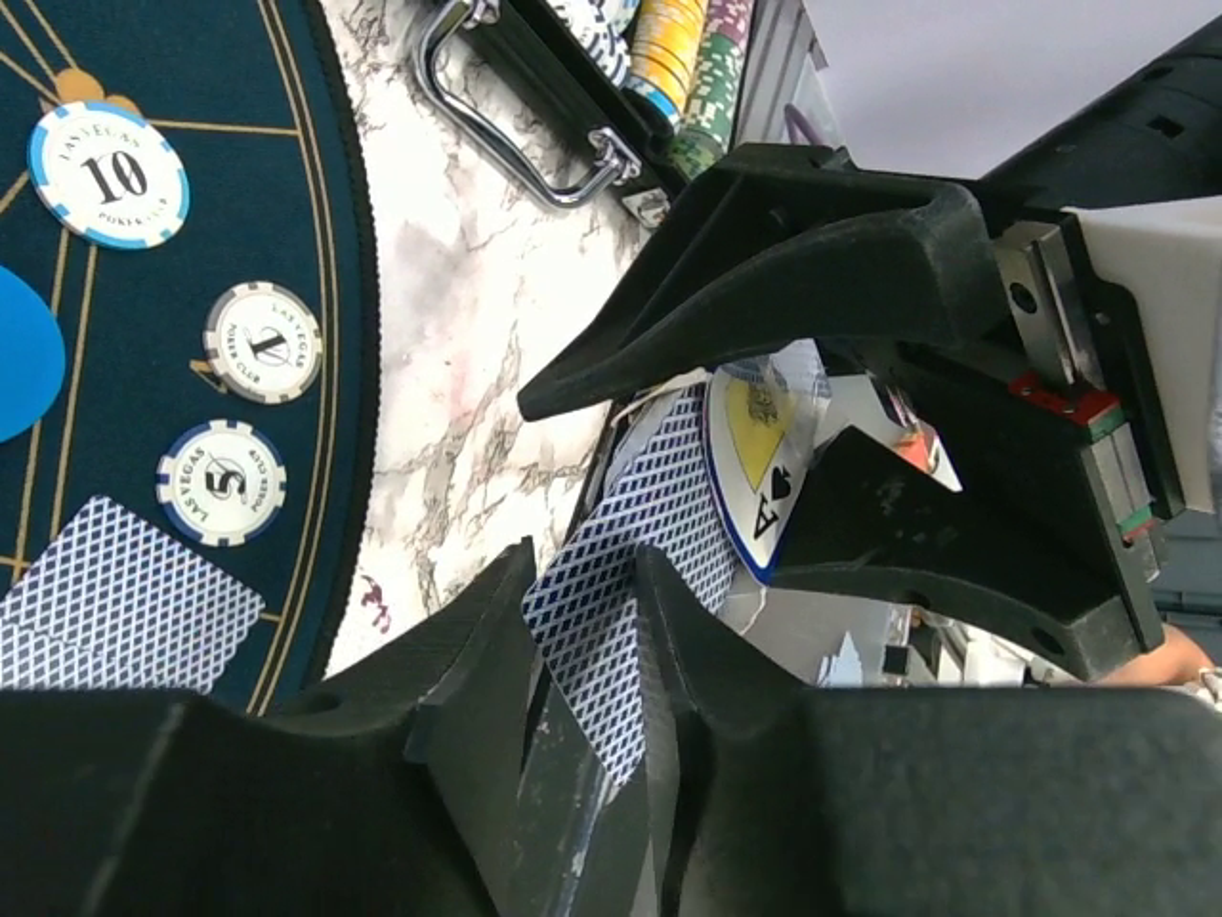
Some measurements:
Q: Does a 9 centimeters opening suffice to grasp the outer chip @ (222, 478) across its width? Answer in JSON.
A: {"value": true}
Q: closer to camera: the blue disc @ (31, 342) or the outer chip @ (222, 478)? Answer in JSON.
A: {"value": "blue disc"}
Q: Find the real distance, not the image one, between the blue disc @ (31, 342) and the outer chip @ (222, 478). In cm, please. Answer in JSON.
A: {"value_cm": 6.3}
